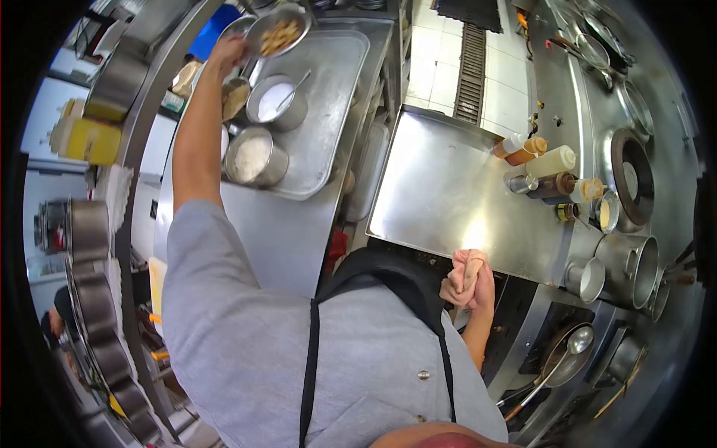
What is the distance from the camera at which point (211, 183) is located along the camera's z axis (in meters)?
0.262

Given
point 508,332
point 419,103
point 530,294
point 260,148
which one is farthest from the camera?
point 419,103

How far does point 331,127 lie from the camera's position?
455 millimetres

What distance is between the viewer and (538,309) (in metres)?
0.596

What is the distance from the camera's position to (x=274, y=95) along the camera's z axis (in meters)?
0.420

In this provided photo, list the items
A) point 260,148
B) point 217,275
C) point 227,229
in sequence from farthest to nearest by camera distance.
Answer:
point 260,148, point 227,229, point 217,275

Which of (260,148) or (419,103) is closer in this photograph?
(260,148)

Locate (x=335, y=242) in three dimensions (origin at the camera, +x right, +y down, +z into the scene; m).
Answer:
(-0.098, 0.044, 0.811)

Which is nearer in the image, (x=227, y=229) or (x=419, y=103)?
(x=227, y=229)

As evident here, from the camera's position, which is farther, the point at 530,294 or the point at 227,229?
the point at 530,294

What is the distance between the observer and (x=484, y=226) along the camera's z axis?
643 millimetres

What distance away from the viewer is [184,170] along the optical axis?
231 mm

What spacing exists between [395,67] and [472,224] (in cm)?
75.1

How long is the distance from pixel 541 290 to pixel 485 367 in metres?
0.396

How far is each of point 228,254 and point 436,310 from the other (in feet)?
1.004

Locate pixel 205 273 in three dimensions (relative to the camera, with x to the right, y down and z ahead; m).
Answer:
(-0.140, 0.039, 0.165)

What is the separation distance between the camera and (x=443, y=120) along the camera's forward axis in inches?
24.54

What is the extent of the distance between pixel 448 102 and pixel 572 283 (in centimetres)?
132.5

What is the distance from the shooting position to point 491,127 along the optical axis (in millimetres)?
1287

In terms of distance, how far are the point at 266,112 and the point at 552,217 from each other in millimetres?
929

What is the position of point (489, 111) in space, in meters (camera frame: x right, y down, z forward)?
(0.904, -0.849, 1.296)

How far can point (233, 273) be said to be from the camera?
0.650ft

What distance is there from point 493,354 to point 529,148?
30.62 inches
